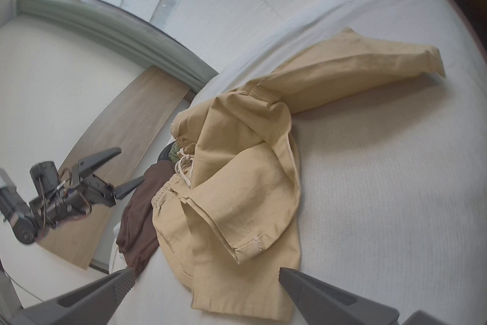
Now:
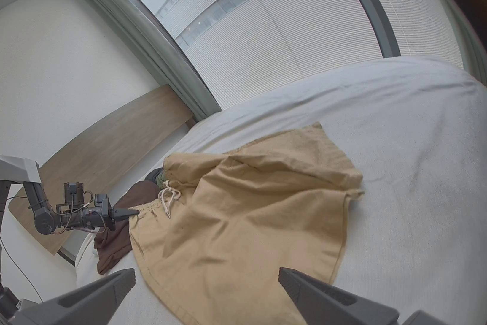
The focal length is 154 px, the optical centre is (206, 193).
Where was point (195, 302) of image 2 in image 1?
[284, 314]
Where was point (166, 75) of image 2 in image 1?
[149, 56]
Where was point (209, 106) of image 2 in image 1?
[204, 73]
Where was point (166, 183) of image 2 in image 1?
[181, 152]
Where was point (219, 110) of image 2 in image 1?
[216, 73]
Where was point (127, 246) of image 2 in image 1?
[154, 242]
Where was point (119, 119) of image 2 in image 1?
[114, 113]
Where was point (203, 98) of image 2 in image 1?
[196, 66]
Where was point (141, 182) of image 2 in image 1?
[154, 165]
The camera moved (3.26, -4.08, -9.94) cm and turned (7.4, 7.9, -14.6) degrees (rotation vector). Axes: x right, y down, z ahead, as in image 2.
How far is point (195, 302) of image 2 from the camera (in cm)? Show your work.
Same point in image 1: (284, 314)
Lens distortion: too large to triangulate
Estimated depth: about 17.3 cm
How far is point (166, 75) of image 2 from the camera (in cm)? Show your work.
Same point in image 1: (149, 56)
Lens distortion: too large to triangulate
Estimated depth: about 110.8 cm
